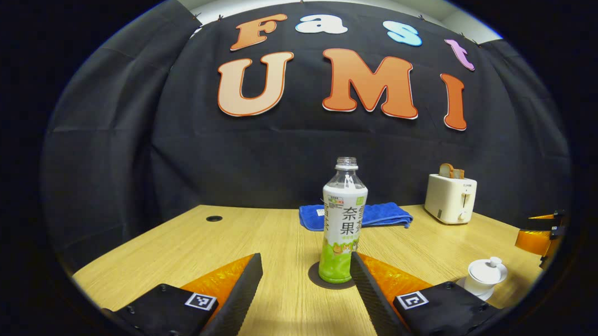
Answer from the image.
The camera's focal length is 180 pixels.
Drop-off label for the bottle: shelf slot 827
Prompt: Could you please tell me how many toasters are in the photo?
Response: There is one toaster.

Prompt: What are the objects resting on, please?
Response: A light wooden table.

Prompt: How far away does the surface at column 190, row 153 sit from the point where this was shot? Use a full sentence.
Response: Measured from the camera, the surface at column 190, row 153 is 62 cm away.

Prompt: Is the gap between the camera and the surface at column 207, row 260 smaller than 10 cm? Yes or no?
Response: No.

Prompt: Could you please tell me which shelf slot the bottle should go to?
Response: The bottle should go to shelf slot 827.

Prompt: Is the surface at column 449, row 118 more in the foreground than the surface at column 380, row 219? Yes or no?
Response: No.

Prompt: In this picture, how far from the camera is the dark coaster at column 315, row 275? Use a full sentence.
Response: The distance between the lens and the dark coaster at column 315, row 275 is 25 cm.

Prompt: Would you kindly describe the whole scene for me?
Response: A bottle with a green and white label stands between two gripper fingers, with a blue cloth behind it. A white toaster and a small white lidded container are off to the right. Behind them hangs a dark curtain decorated with colourful letters.

